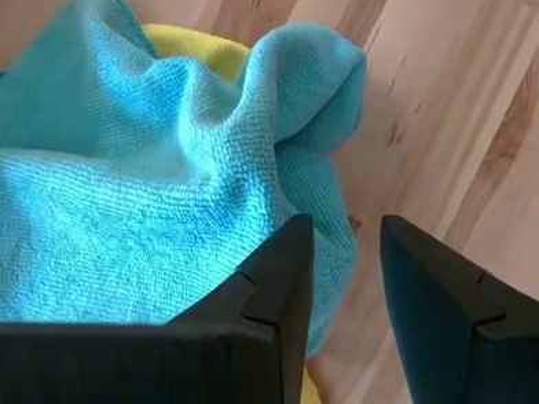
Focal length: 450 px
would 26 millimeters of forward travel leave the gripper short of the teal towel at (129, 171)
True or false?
True
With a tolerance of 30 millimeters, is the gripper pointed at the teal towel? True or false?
False
